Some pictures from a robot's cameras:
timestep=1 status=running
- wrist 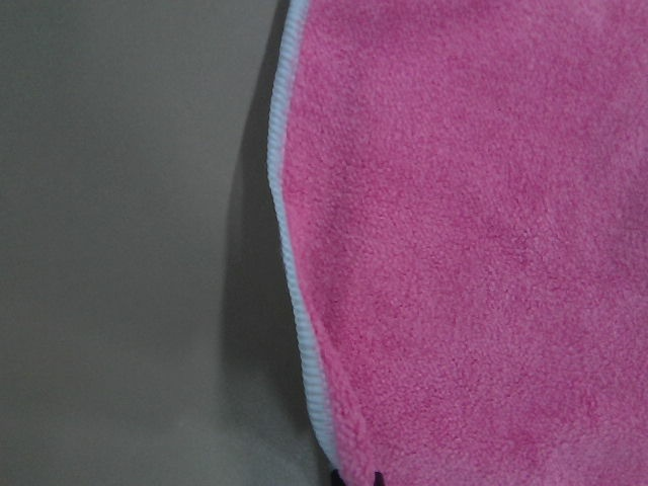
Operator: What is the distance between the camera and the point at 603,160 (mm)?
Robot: I'd estimate 188mm.
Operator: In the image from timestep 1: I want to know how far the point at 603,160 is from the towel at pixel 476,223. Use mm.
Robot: Just about 61mm.
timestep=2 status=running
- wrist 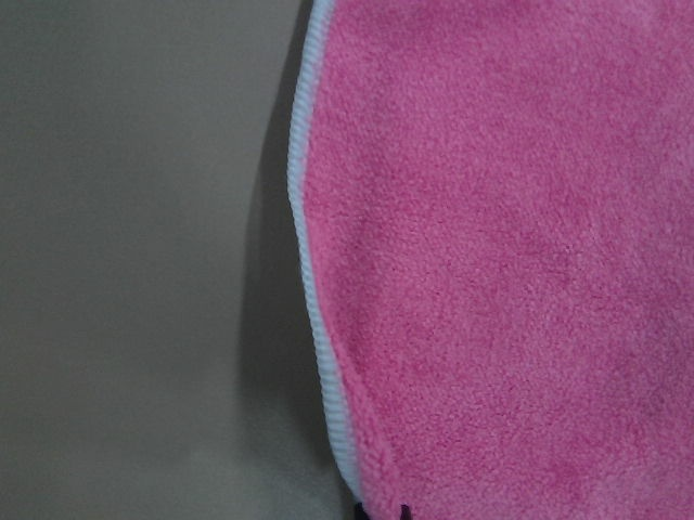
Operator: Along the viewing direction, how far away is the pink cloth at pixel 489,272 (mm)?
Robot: Roughly 173mm.
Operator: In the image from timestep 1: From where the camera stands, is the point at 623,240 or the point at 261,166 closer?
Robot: The point at 261,166, I think.
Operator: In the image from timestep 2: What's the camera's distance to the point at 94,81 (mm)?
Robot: Roughly 149mm.
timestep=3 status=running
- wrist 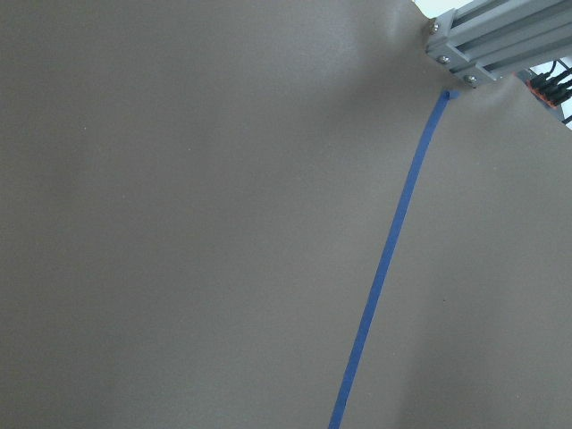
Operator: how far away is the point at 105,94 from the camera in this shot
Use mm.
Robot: 254mm, roughly.
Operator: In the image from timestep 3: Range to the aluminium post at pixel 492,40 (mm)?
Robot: It's 296mm away.
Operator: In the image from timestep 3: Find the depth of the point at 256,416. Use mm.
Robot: Roughly 299mm.
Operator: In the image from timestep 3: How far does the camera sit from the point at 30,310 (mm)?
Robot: 241mm from the camera.
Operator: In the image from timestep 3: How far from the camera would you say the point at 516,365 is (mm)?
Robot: It's roughly 405mm from the lens.
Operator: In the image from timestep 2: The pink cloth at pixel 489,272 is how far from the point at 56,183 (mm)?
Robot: Approximately 140mm.
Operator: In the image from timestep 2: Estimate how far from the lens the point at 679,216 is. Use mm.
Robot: Maybe 188mm.
